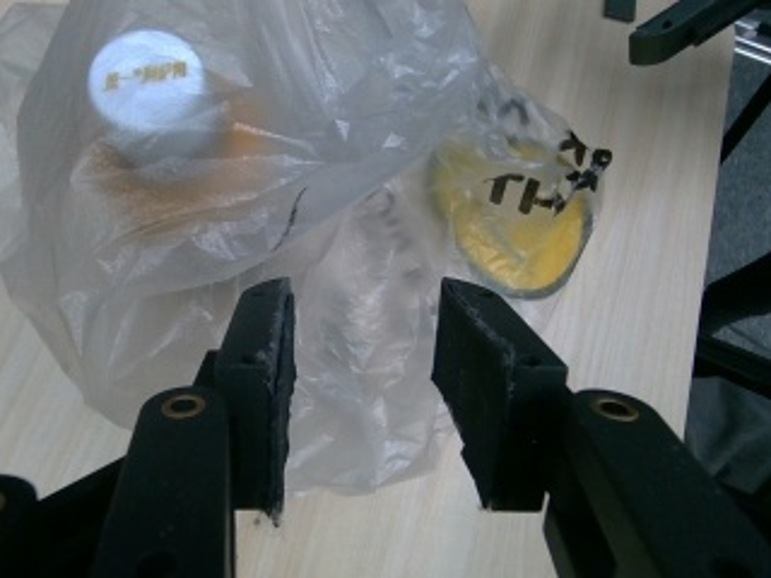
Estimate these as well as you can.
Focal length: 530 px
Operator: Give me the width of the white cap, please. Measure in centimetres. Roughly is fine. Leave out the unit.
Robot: 3
